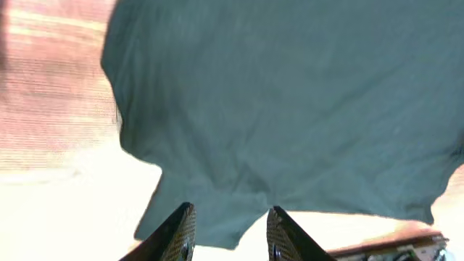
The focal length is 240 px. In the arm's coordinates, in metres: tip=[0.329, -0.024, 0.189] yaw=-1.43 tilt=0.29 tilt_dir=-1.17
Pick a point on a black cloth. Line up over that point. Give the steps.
Black cloth: at (291, 98)
Going straight down, the gripper lands at: (185, 97)
Gap right in the picture ≈ 0.138 m
Gap up in the picture ≈ -0.008 m
Picture right, in the arm's axes = (cos(yaw), sin(yaw)) = (cos(-1.43), sin(-1.43)) = (0.140, -0.990)
Picture up, in the arm's axes = (-sin(yaw), cos(yaw)) = (0.990, 0.140)
Move = gap right · picture right + gap up · picture up = 0.138 · (0.140, -0.990) + (-0.008) · (0.990, 0.140) = (0.011, -0.138) m
Target = tip + move = (0.329, -0.024) + (0.011, -0.138) = (0.340, -0.162) m
Length of the move = √(0.011² + (-0.138)²) = 0.138 m
Lined up already (within 0.02 m)? 0.138 ≥ 0.02, so no
